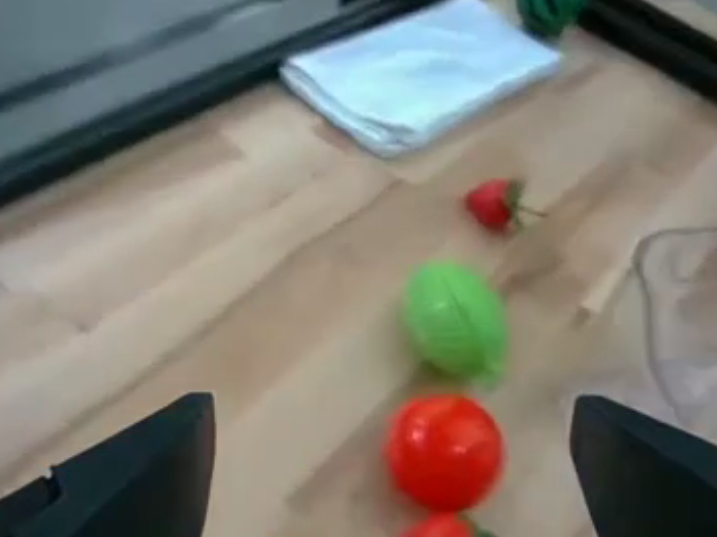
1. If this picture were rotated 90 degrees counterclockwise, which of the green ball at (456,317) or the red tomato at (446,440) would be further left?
the green ball
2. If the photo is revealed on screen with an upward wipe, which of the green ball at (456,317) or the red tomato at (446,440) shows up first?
the red tomato
